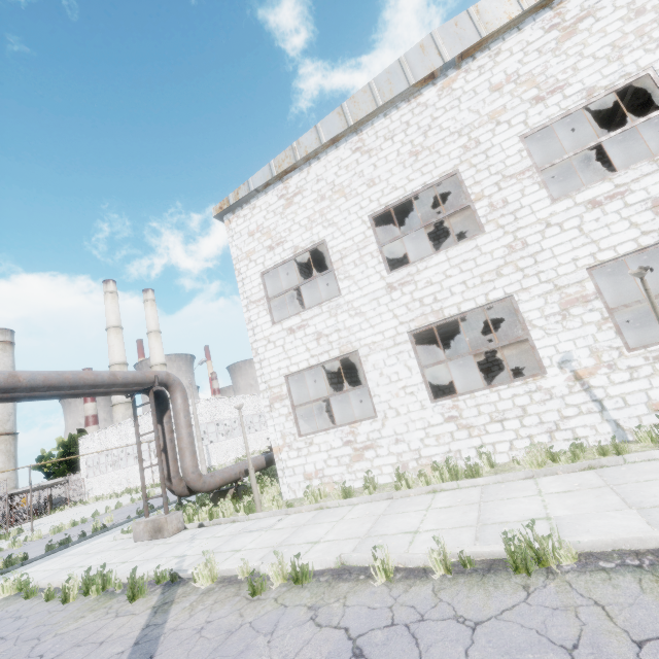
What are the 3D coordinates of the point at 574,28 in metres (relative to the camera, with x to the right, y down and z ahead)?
(6.33, -7.79, 8.52)

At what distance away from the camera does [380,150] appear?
10648 mm

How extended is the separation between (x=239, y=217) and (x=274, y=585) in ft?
39.3

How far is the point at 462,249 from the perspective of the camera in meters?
9.17

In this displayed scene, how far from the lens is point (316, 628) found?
373 centimetres

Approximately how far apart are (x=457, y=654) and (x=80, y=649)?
212 inches

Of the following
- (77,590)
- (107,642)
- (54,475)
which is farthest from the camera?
(54,475)

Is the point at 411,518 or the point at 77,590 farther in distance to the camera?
the point at 77,590

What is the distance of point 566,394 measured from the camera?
25.5 ft

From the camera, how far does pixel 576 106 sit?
27.4ft

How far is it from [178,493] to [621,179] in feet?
53.3

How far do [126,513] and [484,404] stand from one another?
20.9 metres

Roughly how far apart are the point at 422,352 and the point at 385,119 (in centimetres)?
1173

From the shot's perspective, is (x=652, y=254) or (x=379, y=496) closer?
(x=379, y=496)

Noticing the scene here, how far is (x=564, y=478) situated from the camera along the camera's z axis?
20.0 ft

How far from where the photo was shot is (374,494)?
26.2ft

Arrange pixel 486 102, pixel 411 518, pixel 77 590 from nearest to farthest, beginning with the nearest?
pixel 411 518 → pixel 77 590 → pixel 486 102

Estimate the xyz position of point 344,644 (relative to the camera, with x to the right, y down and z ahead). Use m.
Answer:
(0.15, 3.21, 3.36)

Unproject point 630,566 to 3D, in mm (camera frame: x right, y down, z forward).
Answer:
(3040, 2396, 3326)

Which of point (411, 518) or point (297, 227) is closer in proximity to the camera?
point (411, 518)

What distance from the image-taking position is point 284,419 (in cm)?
1119

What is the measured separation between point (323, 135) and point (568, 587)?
1255 cm

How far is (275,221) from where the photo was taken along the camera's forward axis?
1230 cm
